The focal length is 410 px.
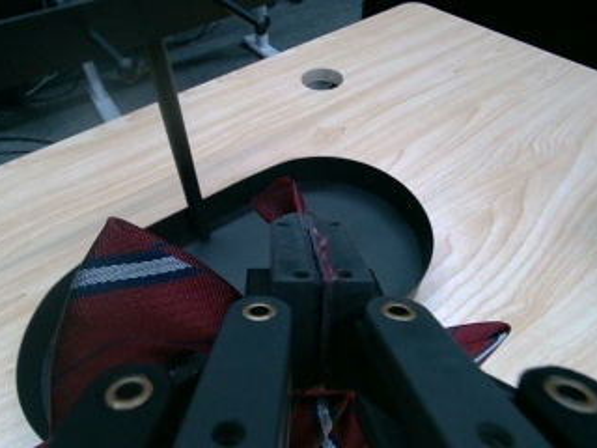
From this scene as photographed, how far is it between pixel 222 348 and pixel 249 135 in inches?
14.84

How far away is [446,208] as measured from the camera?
1.163ft

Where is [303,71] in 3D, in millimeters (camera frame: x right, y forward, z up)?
(5, 498, 186)

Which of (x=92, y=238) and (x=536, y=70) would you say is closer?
(x=92, y=238)

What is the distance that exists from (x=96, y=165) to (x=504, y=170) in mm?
390

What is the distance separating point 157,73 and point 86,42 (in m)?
0.042

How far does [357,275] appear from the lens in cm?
8.4

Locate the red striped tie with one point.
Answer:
(140,308)

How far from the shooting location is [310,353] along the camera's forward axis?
0.085 metres

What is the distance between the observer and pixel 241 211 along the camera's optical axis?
34.5 centimetres

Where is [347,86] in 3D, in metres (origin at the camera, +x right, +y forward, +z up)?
(0.057, 0.477, 0.160)

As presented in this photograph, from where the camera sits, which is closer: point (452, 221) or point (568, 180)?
point (452, 221)

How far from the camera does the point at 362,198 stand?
358 millimetres

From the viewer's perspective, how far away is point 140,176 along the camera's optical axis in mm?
380

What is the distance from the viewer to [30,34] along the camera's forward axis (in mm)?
154

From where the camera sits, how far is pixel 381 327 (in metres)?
0.069

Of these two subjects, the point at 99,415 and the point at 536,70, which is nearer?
the point at 99,415

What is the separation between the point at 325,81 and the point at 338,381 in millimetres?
450
